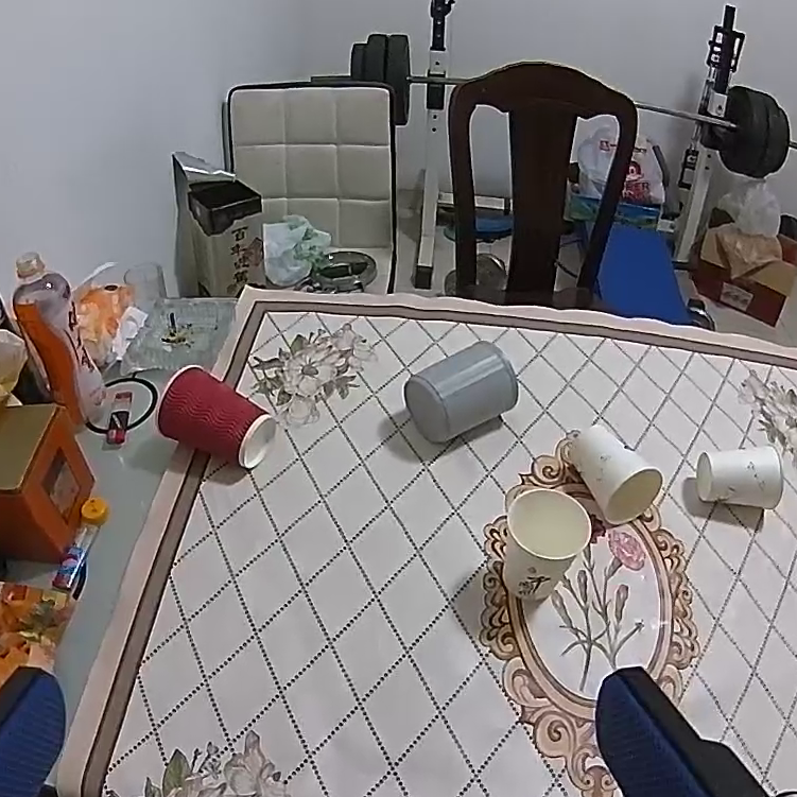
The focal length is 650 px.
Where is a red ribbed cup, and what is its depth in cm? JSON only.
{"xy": [201, 415], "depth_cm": 64.7}
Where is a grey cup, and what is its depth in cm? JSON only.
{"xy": [471, 386], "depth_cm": 64.7}
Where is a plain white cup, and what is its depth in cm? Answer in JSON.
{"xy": [619, 477], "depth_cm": 57.0}
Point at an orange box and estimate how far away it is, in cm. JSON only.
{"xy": [23, 486], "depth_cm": 54.1}
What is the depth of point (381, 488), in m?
0.655
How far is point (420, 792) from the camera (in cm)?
45.8
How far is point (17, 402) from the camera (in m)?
0.666
